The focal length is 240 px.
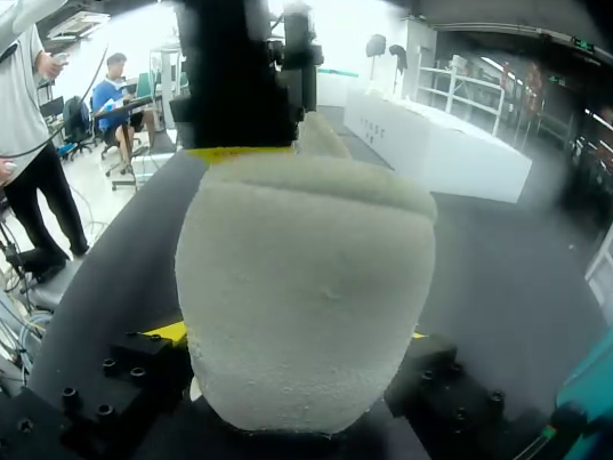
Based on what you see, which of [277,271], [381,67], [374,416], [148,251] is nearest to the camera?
[277,271]

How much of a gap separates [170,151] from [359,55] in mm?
3650

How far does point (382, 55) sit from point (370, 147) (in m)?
4.394

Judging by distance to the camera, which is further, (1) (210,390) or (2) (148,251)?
(2) (148,251)

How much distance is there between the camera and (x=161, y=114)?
5.456 ft

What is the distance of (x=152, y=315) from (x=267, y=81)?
15.2cm

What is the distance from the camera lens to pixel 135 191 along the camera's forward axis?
5.536 feet

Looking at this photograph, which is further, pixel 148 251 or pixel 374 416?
pixel 148 251

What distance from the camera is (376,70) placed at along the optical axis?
3.560 meters

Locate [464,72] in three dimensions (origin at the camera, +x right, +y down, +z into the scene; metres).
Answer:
(2.534, -2.448, 2.566)

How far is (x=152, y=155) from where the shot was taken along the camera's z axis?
4.957ft

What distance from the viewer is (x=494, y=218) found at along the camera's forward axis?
0.284 m

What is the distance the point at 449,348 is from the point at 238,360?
0.229 feet

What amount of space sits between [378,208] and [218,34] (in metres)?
0.051

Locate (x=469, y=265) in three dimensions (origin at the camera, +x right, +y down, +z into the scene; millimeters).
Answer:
(161, 34, 196)

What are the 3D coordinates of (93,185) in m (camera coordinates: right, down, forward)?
(-2.216, -0.484, 1.755)

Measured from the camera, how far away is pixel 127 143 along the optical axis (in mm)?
1590

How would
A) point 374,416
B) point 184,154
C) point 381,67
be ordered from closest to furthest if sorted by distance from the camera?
point 374,416 → point 184,154 → point 381,67

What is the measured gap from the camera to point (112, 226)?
0.627 feet

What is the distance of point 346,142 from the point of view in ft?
1.520

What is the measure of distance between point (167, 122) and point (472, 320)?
7.652 ft

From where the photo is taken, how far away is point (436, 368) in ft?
0.209

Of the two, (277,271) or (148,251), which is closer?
(277,271)
